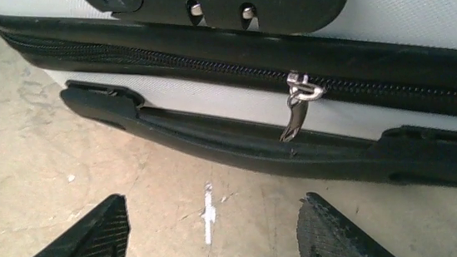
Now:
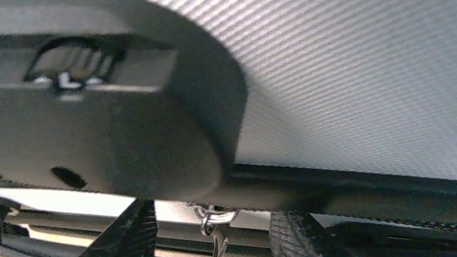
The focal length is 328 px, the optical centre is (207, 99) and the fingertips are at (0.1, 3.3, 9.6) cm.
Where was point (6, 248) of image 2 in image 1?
[142, 120]
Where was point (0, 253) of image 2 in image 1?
[138, 124]
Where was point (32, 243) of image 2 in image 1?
[160, 120]
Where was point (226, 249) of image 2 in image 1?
[296, 137]
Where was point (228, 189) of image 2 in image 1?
[321, 55]
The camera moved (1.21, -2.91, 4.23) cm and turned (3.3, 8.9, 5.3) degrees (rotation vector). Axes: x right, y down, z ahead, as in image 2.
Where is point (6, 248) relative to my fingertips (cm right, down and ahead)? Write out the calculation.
Match in image 1: (142, 120)
Lens distortion: small
Corrected for the turn = (142, 120) rotated by (-3.3, -8.9, -5.3) degrees = (90, 149)
Parallax in y = 149 - 248 = -99 px
Pixels from centre = 149 - 99 = 50 px
Depth = (focal length × move down - pixels from centre × move ahead) / parallax = (328 × (-2.91) - 50 × 4.23) / (-99) = (-954.48 - 211.5) / (-99) = -1165.98 / (-99) = 11.8 cm
Right of the camera ≈ -7.4 cm
Down from the camera ≈ 5.4 cm
From the fingertips = (right, down, depth) - fingertips = (-7.4, 5.4, 11.8) - (0.1, 3.3, 9.6) = (-7.5, 2.1, 2.2) cm
Between the fingers? no
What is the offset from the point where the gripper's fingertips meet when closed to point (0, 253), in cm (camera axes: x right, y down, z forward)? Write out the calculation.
Match in image 1: (138, 124)
Lens distortion: small
Corrected for the turn = (138, 124) rotated by (-3.3, -8.9, -5.3) degrees = (86, 154)
Parallax in y = 154 - 253 = -99 px
Pixels from centre = 154 - 99 = 55 px
Depth = (focal length × move down - pixels from centre × move ahead) / parallax = (328 × (-2.91) - 55 × 4.23) / (-99) = (-954.48 - 232.65) / (-99) = -1187.13 / (-99) = 12.0 cm
Right of the camera = (x - centre x) × depth / focal length = (0 - 207) × 12.0 / 328 = -7.6 cm
Down from the camera = (y - centre y) × depth / focal length = (253 - 99) × 12.0 / 328 = 5.6 cm
From the fingertips = (right, down, depth) - fingertips = (-7.6, 5.6, 12.0) - (0.1, 3.3, 9.6) = (-7.7, 2.3, 2.4) cm
Between the fingers? no
